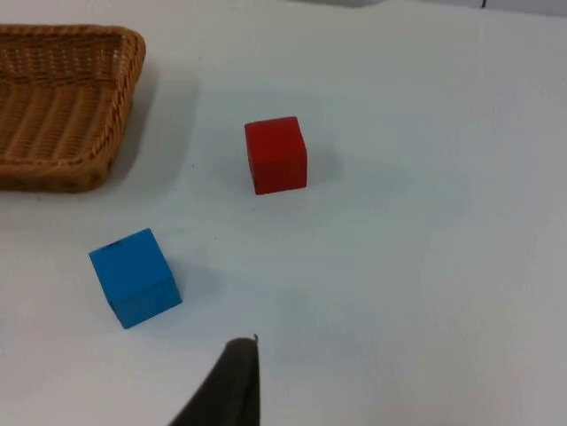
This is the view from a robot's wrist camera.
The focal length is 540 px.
dist the surface at 474,95 to the surface at 217,202? [centimetres]
30.1cm
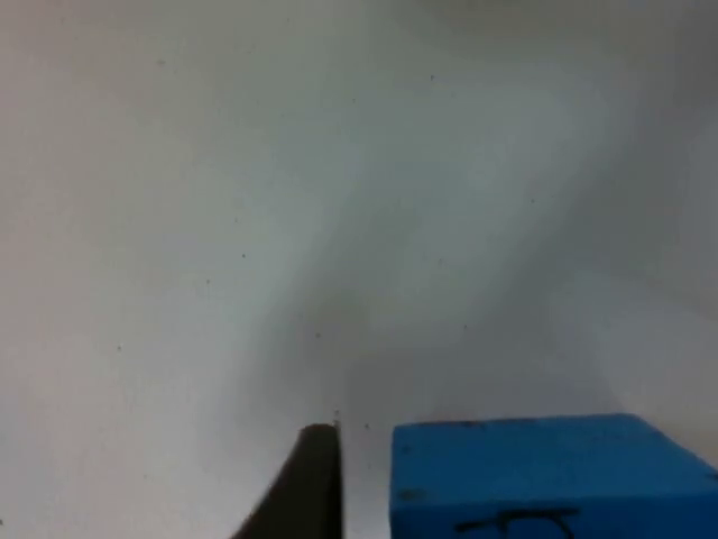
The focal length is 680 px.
dist the surface at 495,202 to the surface at 190,225? [centimetres]
6.6cm
